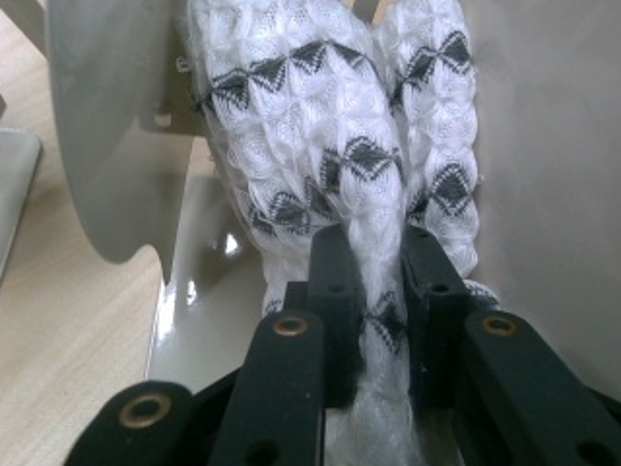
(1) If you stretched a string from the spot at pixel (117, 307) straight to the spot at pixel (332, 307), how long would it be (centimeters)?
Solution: Around 13.5 cm.
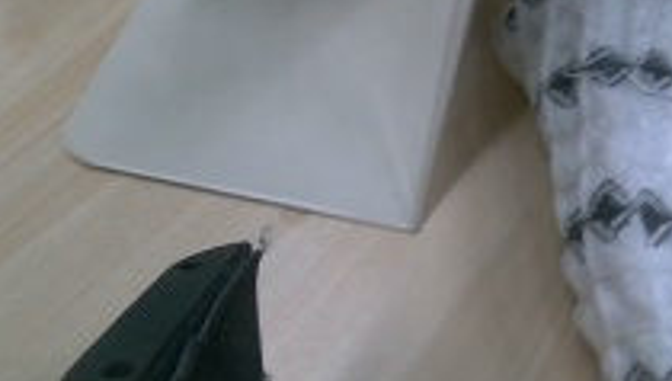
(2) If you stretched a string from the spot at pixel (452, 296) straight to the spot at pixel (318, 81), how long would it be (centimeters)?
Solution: Around 7.0 cm.
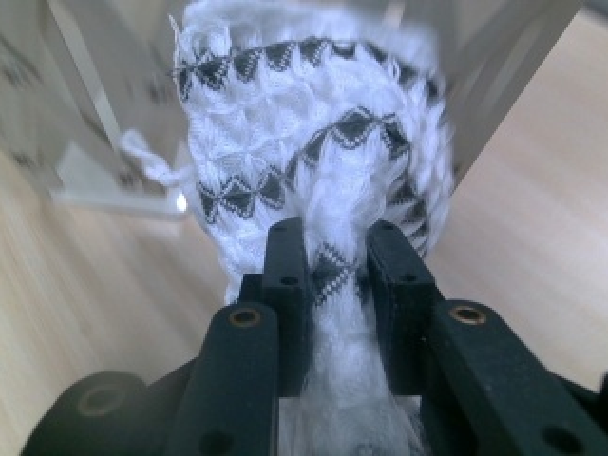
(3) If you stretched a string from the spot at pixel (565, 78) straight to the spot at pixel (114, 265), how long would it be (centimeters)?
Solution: Around 33.6 cm.
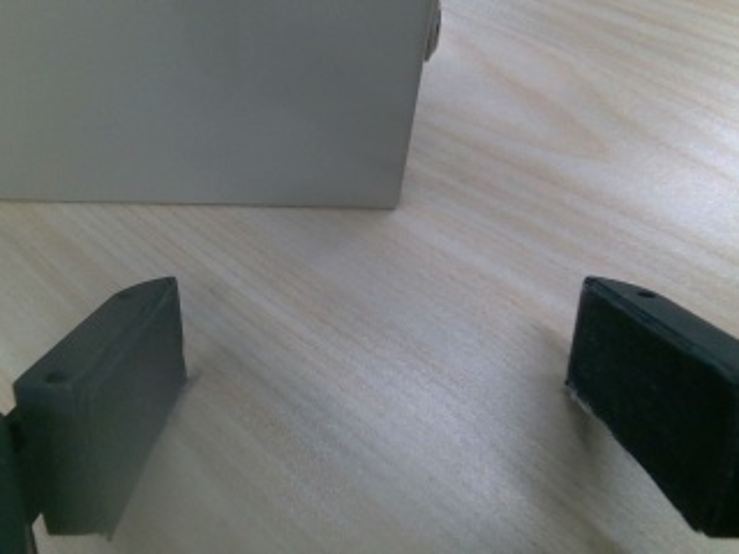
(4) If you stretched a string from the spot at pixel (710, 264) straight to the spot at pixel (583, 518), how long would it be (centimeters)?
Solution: Around 7.0 cm.
